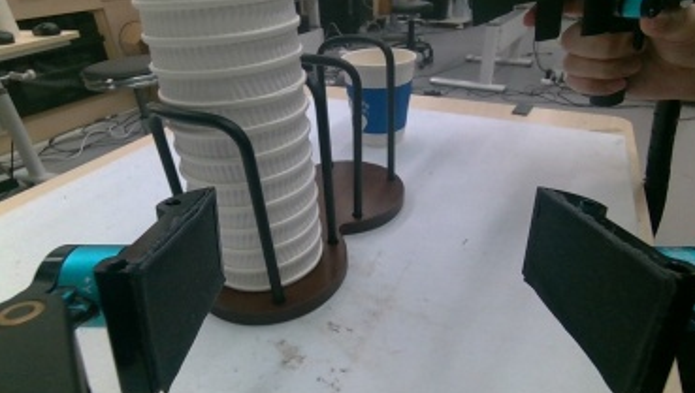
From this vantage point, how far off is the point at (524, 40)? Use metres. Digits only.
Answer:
3.117
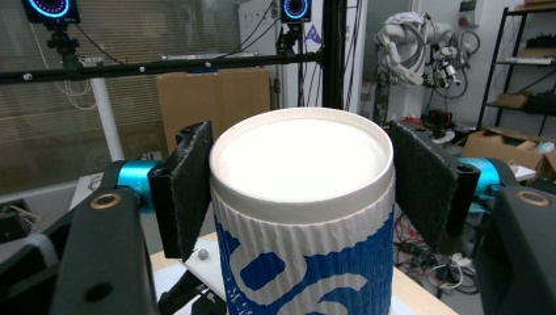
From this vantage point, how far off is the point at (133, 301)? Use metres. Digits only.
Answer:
0.045
